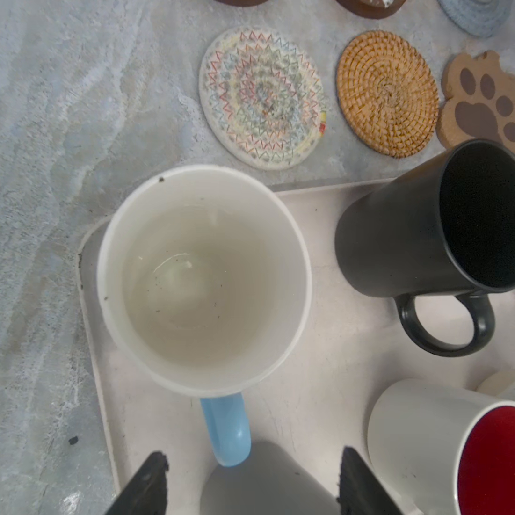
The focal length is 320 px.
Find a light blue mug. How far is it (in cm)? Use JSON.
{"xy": [204, 270], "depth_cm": 22.2}
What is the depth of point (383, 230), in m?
0.204
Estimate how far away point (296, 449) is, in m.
0.236
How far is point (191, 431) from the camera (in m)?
0.214
